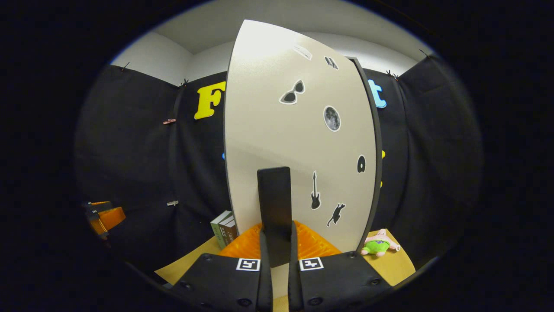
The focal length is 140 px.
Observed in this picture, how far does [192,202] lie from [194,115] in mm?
728

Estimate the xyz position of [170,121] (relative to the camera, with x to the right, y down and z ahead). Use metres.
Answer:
(-0.800, -0.319, 0.773)

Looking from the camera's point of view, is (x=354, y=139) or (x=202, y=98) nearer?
(x=354, y=139)

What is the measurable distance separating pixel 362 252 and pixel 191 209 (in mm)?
1172

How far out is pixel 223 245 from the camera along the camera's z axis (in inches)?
19.41

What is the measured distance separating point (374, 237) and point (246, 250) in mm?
745

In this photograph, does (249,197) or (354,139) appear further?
(354,139)

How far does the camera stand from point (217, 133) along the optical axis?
83.9cm

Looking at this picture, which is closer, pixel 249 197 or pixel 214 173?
pixel 249 197

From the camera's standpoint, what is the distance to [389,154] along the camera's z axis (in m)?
0.747

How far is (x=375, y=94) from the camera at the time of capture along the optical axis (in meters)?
0.708

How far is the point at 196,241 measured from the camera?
0.815 meters

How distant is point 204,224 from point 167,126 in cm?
89.5

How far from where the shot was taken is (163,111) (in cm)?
72.2

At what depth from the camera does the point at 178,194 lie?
2.775ft

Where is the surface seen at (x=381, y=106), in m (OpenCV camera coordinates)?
(0.733, -0.423, 0.712)

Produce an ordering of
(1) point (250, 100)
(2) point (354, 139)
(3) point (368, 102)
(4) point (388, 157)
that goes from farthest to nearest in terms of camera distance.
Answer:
(4) point (388, 157)
(3) point (368, 102)
(2) point (354, 139)
(1) point (250, 100)

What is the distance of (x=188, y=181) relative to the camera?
848 millimetres

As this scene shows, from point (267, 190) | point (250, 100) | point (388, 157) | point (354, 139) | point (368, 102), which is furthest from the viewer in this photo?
point (388, 157)

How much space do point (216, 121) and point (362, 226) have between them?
97.4cm

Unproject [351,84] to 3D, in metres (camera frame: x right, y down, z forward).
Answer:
(0.172, -0.197, 0.248)

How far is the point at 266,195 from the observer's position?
0.115 metres

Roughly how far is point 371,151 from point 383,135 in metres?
0.691
